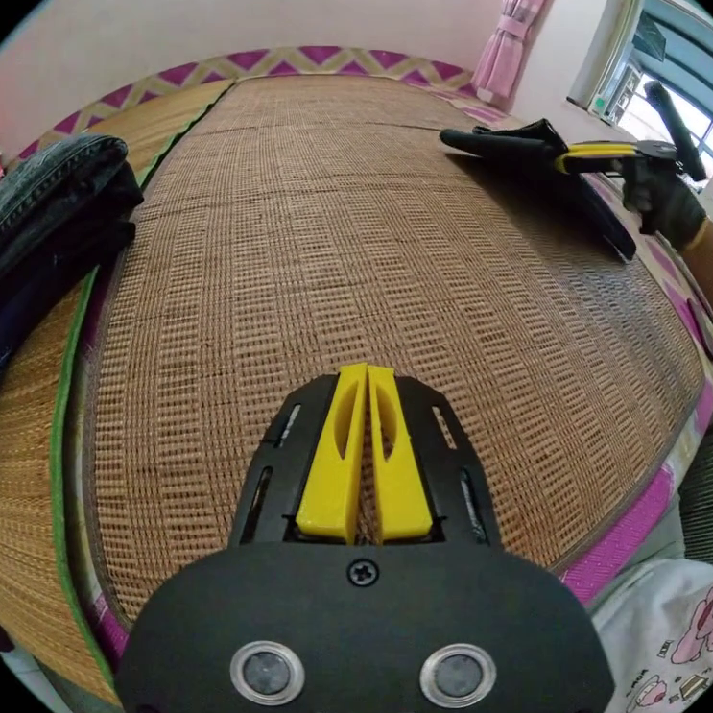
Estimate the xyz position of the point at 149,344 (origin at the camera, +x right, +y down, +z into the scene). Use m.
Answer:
(-0.185, -0.012, 0.200)

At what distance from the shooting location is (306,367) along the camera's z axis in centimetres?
20.9

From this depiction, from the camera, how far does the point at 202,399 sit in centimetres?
18.6

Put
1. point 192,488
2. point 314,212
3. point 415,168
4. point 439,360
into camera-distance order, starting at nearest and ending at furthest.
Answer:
point 192,488
point 439,360
point 314,212
point 415,168

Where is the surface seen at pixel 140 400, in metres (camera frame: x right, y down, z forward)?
(-0.175, 0.034, 0.177)

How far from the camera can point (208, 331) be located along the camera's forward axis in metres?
0.21

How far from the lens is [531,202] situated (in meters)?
0.40

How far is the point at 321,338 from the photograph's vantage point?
0.729 feet

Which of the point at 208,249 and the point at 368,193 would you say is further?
the point at 368,193

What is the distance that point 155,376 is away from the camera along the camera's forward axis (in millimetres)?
188

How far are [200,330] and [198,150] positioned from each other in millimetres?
463

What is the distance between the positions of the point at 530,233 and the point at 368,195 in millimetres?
257

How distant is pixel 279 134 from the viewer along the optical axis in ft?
1.44

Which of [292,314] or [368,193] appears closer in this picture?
[292,314]

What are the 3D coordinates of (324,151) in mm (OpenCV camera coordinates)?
(-62, -366, 401)

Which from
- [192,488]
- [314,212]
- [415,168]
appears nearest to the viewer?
[192,488]

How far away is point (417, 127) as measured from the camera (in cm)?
54.8

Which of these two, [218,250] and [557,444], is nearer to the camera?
[557,444]

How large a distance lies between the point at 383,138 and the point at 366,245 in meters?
0.39

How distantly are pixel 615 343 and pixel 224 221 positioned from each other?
53.0cm

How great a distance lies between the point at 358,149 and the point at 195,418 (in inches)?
19.93

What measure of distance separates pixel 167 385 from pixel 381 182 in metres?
0.38

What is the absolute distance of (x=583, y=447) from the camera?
0.621 feet
